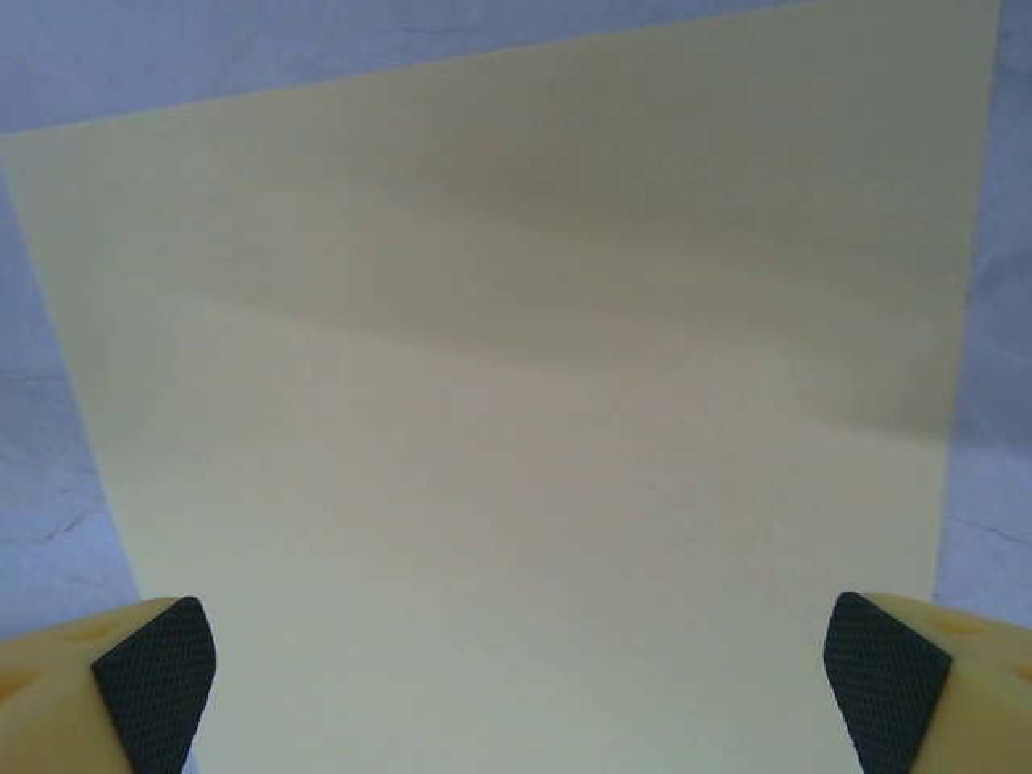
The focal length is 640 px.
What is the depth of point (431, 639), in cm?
16.0
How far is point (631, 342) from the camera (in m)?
0.125
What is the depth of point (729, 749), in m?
0.150
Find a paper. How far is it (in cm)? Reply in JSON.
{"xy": [513, 379], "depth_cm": 13.3}
